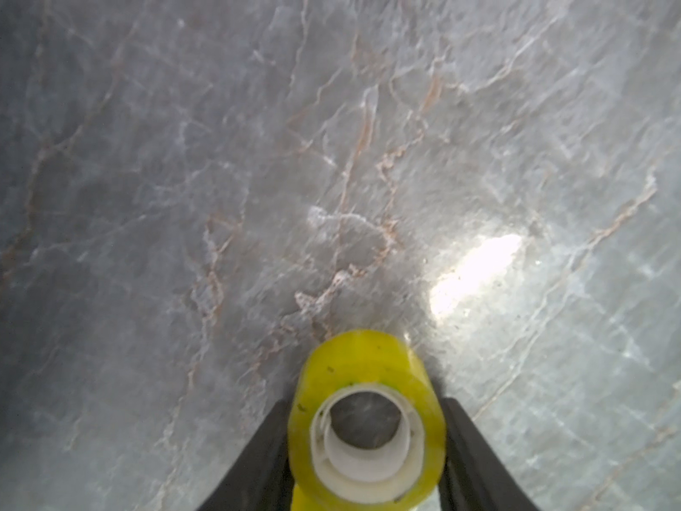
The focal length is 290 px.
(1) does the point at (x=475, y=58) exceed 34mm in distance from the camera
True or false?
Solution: True
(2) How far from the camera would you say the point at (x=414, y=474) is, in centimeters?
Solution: Depth: 8.1cm.
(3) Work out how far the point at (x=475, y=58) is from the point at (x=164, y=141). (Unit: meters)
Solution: I'd say 0.087m.
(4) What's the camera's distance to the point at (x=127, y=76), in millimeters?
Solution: Its depth is about 79mm.
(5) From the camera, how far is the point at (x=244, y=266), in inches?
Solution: Somewhere near 3.5in.
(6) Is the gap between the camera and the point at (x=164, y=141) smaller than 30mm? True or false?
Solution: False
